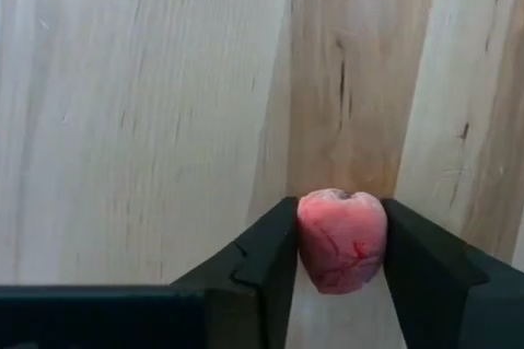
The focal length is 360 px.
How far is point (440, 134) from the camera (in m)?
0.110
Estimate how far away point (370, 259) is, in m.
0.093
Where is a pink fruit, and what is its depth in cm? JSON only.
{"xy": [340, 236], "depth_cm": 9.0}
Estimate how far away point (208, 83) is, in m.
0.104
